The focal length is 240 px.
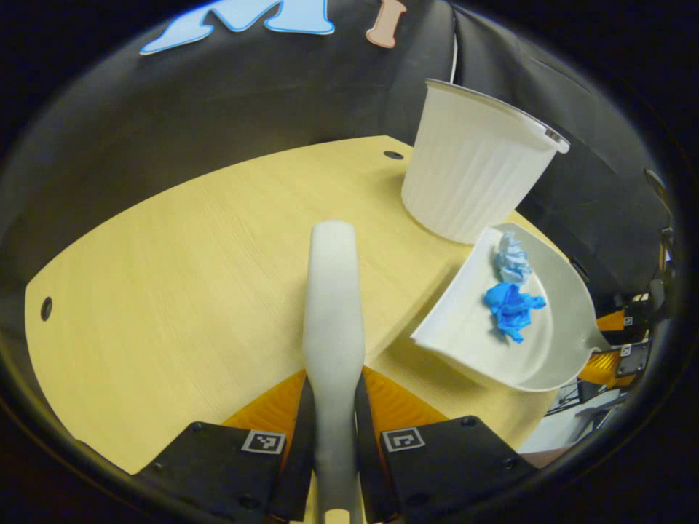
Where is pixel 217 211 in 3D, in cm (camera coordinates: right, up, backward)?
(-21.9, 9.8, -33.7)

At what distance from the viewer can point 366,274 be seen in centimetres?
30.8

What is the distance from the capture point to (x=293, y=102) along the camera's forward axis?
1.301 ft

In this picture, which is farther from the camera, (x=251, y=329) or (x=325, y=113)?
(x=325, y=113)

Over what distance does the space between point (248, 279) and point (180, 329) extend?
0.113 metres

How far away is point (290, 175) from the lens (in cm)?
43.5

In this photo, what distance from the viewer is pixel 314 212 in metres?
0.370

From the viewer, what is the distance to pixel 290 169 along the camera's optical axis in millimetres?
451

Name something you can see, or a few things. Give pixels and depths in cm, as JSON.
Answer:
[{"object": "broom handle", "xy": [332, 305], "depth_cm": 13.7}]

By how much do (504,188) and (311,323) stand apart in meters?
0.305

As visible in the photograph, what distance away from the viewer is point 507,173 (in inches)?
9.00

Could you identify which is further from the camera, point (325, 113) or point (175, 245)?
point (325, 113)

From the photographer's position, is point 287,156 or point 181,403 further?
point 287,156

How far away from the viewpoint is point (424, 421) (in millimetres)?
81

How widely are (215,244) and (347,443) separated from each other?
31.7 centimetres

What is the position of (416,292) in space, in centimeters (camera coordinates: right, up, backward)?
(9.0, -4.6, -30.3)

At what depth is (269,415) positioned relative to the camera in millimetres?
85

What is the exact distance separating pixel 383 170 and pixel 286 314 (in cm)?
43.3
